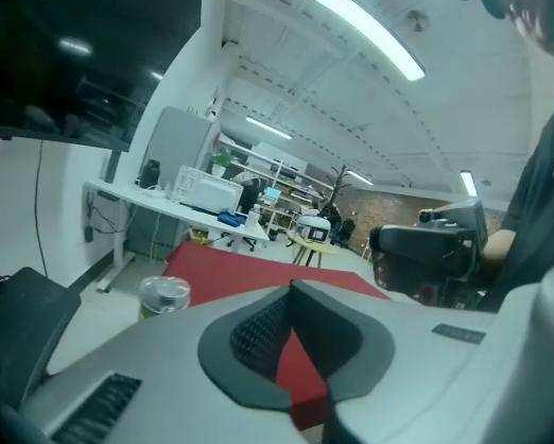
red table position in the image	(258,267)
